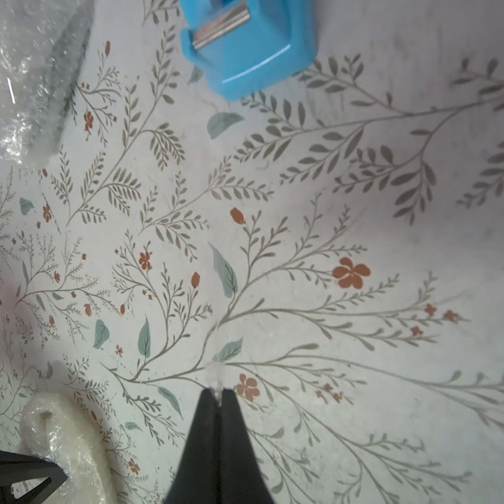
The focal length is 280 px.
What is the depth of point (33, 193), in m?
0.292
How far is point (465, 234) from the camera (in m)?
0.106
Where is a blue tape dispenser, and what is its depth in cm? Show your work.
Position in the image: (250, 40)
Edges: (182, 50), (316, 50)
Span in pixels = 316 − 182 = 134 px
Actual span ≈ 5.7 cm
Distance = focal length × actual span ÷ span in pixels = 280 × 5.7 ÷ 134 = 11.9 cm
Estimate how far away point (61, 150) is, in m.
0.251
